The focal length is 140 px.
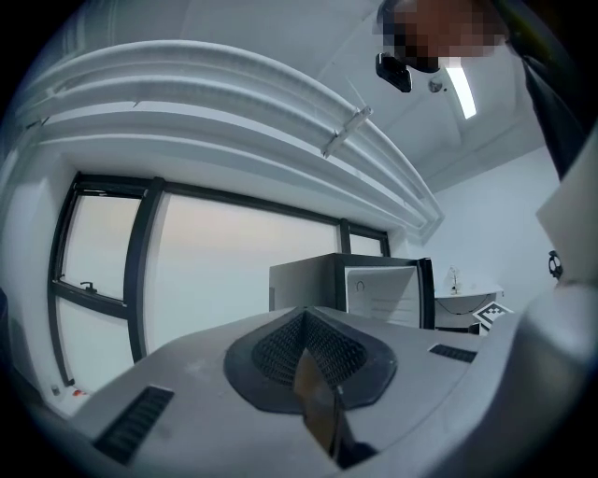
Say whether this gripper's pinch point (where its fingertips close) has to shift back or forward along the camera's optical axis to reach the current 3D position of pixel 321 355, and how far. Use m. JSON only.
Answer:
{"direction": "back", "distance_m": 0.028}

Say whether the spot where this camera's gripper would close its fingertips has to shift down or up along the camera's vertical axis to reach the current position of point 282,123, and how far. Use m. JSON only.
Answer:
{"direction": "up", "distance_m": 0.700}

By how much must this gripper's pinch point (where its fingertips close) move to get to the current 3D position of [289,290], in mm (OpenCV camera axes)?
(-37, 76, 226)

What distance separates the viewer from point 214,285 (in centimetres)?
80.0

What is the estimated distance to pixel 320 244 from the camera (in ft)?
4.253

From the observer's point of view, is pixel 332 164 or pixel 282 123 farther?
pixel 332 164

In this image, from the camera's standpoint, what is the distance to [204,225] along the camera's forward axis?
85.4cm

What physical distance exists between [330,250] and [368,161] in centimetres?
84.8

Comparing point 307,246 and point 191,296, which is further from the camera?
point 307,246

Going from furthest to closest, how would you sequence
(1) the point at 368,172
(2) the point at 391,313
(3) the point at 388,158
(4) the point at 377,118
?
(4) the point at 377,118, (1) the point at 368,172, (3) the point at 388,158, (2) the point at 391,313

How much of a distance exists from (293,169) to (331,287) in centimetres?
95.6

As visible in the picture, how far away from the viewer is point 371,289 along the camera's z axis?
0.527 m

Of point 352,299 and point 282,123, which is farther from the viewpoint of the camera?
point 282,123

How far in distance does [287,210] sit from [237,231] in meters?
0.444

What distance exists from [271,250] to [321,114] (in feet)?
3.152

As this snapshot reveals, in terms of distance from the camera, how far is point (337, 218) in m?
1.467

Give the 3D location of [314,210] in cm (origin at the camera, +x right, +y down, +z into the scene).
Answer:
(12.4, -26.3, 129.5)

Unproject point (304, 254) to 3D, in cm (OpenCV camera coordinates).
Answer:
(2.6, 13.4, 118.6)

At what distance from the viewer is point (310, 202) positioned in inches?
45.21

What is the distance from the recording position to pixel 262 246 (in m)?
1.024

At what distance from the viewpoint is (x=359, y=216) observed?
4.644ft

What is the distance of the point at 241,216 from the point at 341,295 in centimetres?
97.8

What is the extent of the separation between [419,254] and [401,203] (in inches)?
44.96

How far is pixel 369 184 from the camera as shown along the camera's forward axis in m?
1.231

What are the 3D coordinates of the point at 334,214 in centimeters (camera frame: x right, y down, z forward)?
(33.8, -24.4, 137.4)

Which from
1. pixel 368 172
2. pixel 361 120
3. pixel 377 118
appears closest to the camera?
pixel 361 120

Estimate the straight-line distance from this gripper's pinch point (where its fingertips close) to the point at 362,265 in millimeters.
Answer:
168
